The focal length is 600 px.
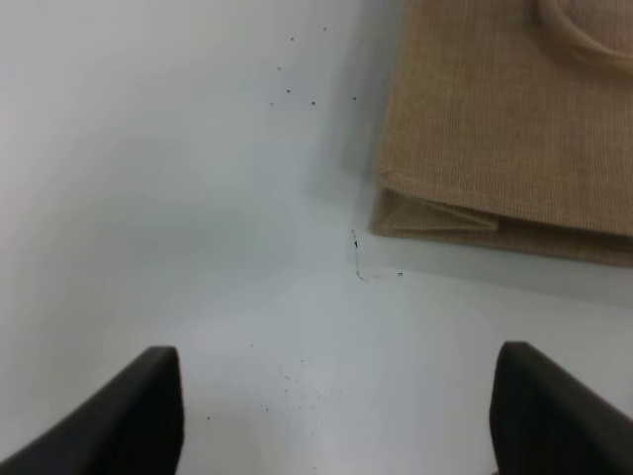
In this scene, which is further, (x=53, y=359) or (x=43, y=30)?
(x=43, y=30)

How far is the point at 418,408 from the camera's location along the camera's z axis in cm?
36.9

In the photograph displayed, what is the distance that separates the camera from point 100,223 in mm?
449

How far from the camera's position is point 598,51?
423mm

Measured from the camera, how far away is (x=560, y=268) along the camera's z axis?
0.410 metres

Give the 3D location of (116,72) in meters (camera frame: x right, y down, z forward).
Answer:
(-0.173, -0.139, 0.524)

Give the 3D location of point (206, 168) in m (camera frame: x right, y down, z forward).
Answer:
(-0.086, -0.050, 0.467)

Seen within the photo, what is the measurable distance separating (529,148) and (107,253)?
0.982 feet

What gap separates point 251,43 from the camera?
0.531m

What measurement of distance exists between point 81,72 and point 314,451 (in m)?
0.376

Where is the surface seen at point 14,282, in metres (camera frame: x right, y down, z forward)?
(-0.212, 0.034, 0.428)

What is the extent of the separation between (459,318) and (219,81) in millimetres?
279

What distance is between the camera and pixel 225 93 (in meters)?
0.505

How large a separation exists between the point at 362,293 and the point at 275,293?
0.196 feet

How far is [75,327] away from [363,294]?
0.641 feet

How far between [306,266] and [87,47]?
0.981 ft

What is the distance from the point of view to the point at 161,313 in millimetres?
411

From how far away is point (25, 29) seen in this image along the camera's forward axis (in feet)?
1.838

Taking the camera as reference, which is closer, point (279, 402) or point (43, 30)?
point (279, 402)

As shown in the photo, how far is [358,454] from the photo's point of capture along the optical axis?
0.358m

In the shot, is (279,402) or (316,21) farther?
(316,21)
